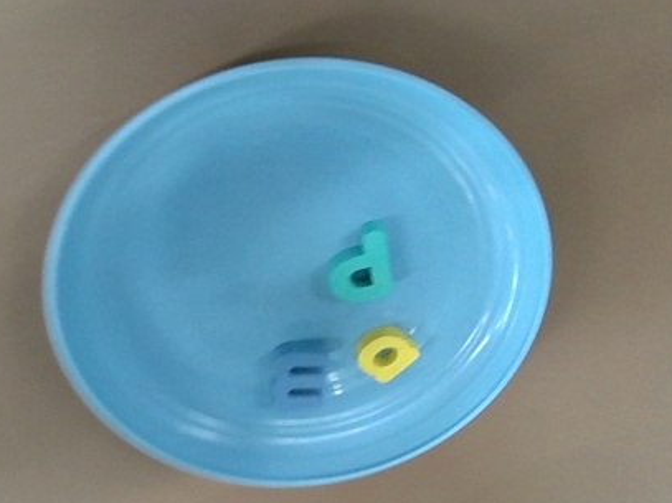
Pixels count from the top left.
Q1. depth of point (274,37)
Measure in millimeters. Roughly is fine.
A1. 229 millimeters

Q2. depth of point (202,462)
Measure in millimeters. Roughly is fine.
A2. 287 millimeters

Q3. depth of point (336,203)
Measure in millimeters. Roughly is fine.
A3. 256 millimeters

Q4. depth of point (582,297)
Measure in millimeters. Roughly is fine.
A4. 302 millimeters

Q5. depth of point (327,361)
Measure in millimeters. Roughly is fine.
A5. 289 millimeters

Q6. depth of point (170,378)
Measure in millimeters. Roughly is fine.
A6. 279 millimeters

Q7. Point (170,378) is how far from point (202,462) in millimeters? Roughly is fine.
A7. 44 millimeters

